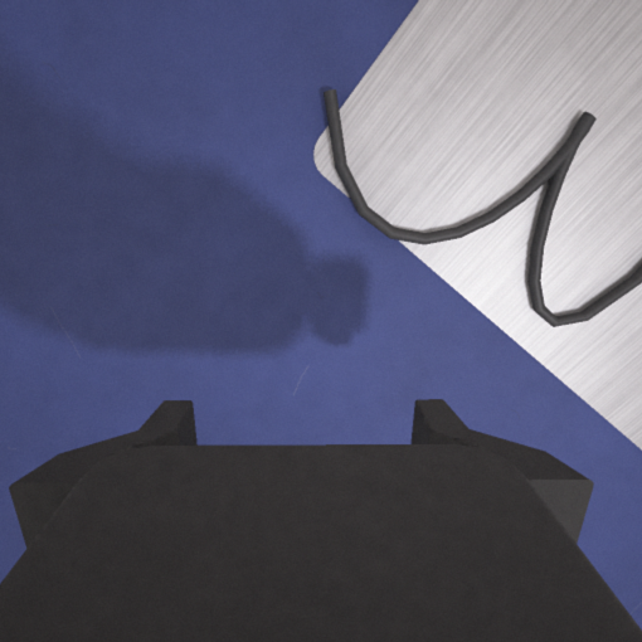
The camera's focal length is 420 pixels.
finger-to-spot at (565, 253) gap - 132 mm
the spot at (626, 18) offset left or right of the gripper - 113 mm right
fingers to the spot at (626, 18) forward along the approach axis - 57 mm
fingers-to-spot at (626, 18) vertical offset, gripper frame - 128 mm up
